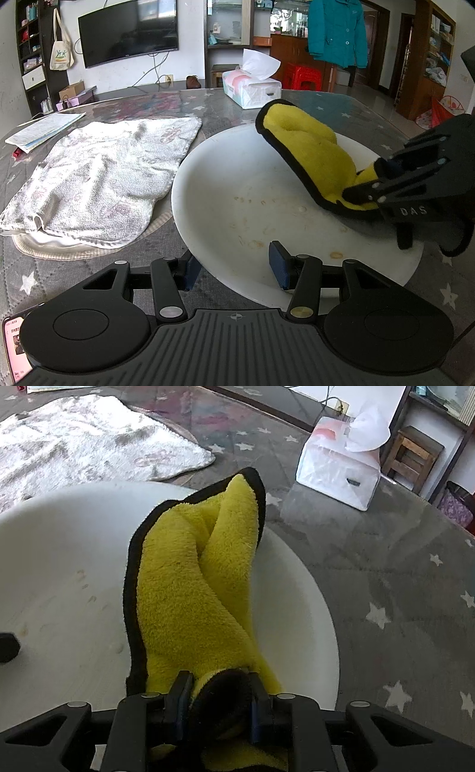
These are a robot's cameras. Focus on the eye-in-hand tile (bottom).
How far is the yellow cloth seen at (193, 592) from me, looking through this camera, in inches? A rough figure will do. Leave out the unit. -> 5
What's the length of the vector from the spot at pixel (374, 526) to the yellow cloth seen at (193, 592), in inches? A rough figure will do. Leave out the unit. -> 11
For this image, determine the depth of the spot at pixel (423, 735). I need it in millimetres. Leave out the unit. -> 65
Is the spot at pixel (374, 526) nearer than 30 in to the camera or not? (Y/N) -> Y
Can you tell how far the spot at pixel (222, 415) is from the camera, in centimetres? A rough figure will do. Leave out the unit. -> 47
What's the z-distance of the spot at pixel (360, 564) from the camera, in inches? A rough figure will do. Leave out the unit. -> 12
